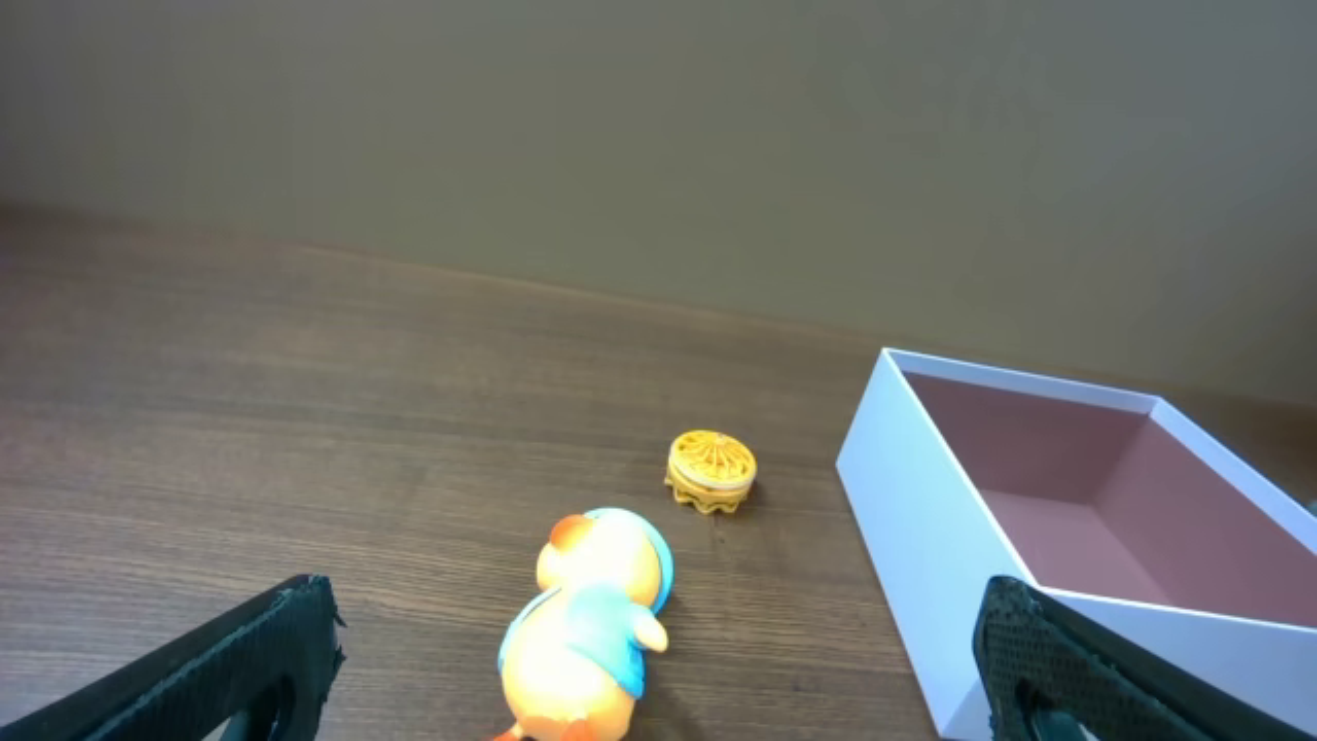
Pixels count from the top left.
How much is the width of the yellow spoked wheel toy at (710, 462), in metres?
Somewhere near 0.050m.

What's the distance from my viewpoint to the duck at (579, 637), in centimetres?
Estimated at 23.4cm.

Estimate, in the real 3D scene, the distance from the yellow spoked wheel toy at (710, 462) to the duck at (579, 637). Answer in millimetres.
Roughly 166mm in a straight line.

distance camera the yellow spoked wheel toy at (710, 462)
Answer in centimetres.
Roughly 38.4cm.

